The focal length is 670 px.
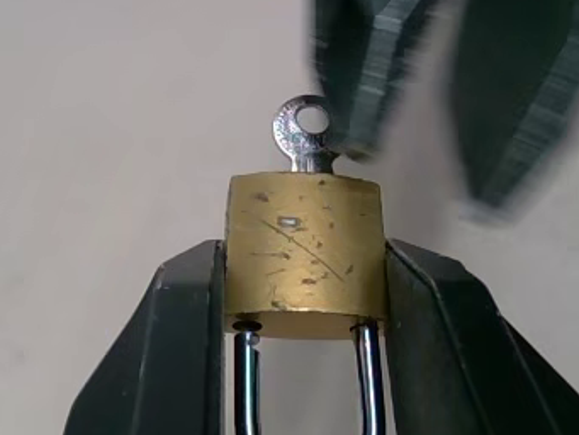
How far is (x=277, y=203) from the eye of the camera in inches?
3.93

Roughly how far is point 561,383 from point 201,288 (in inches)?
1.64

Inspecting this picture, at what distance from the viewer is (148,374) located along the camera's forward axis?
0.069 metres

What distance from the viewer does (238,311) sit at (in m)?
0.093

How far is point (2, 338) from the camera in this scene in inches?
10.01

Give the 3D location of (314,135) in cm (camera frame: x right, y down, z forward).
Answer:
(0.4, -1.3, 10.8)

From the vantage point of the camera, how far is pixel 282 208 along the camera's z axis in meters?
0.099

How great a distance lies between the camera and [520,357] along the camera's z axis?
0.072m

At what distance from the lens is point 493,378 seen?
0.228 ft

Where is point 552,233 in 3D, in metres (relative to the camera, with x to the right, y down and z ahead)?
(0.089, 0.006, 0.233)

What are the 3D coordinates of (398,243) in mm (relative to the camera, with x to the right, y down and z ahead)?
(16, 4, 103)

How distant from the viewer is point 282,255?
0.095 meters

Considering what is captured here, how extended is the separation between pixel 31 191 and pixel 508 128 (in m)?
0.259

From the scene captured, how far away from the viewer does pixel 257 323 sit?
0.096 metres

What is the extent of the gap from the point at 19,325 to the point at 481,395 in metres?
0.229
